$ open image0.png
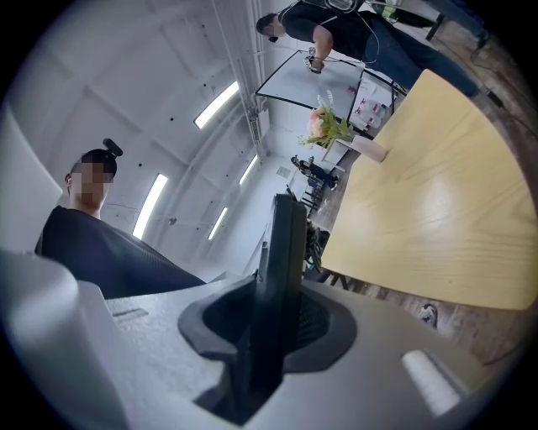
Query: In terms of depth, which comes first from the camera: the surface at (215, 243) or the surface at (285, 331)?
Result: It's the surface at (285, 331).
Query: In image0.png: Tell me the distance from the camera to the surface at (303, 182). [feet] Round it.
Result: Estimated at 15 ft.
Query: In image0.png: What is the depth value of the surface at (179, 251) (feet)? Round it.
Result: Around 11 ft.
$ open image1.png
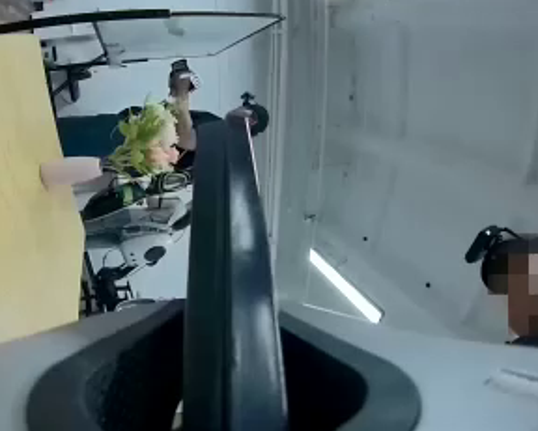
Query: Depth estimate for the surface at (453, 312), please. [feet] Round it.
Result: 10 ft, roughly.
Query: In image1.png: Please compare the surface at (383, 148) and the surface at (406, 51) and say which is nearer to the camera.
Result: The surface at (406, 51), it seems.
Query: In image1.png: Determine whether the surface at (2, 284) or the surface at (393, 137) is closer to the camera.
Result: Going with the surface at (2, 284).
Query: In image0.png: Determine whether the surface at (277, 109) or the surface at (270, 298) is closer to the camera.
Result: Looks like the surface at (270, 298).
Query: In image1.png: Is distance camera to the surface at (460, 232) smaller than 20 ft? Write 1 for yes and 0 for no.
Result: 1
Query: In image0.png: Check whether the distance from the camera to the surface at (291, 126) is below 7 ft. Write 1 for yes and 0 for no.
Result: 0
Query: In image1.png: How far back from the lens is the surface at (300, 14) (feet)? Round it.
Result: I'd say 10 ft.
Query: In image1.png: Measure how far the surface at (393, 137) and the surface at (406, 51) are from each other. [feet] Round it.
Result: It comes to 3 ft.
